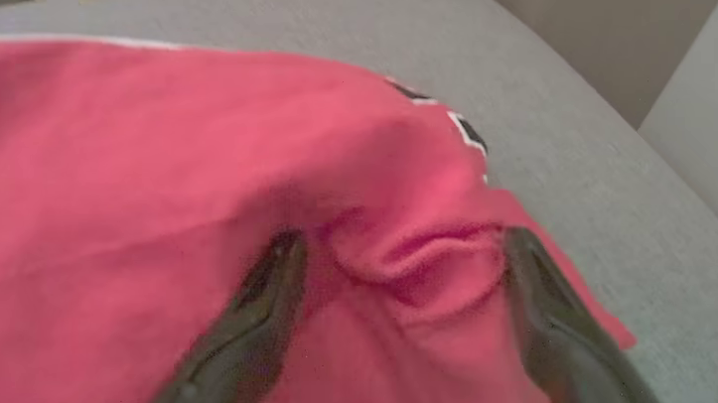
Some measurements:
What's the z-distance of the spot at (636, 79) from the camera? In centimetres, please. 50.2
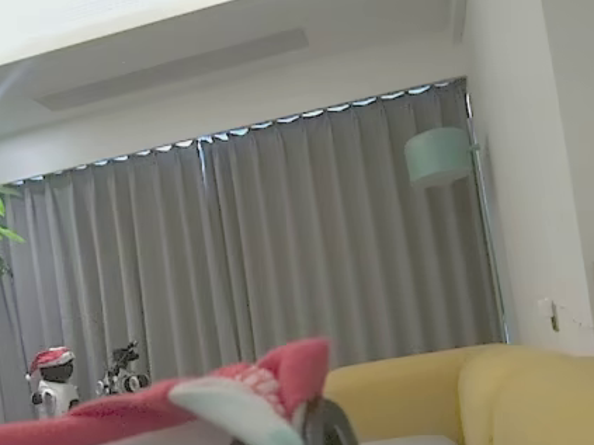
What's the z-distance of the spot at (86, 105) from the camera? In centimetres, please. 416.0
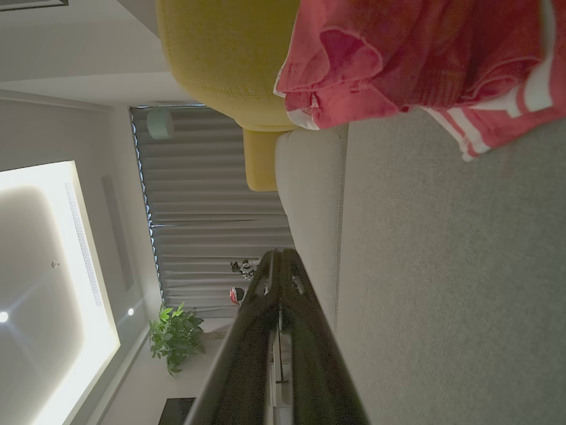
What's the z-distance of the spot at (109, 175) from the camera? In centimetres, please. 357.9
